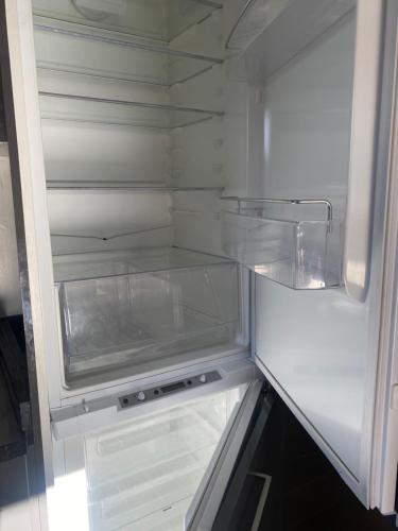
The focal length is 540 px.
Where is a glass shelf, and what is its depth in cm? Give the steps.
Position in the image: (114, 55)
Endpoints: (35, 43), (220, 64)
Size in pixels = sqrt((220 - 35)^2 + (64 - 43)^2) = 186 px
Physical size ≈ 44.0 cm
Depth = focal length * physical size / size in pixels = 540 * 44.0 / 186 = 127.7 cm
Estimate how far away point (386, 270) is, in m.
0.681
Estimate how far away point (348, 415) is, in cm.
77.9
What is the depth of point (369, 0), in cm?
64.9
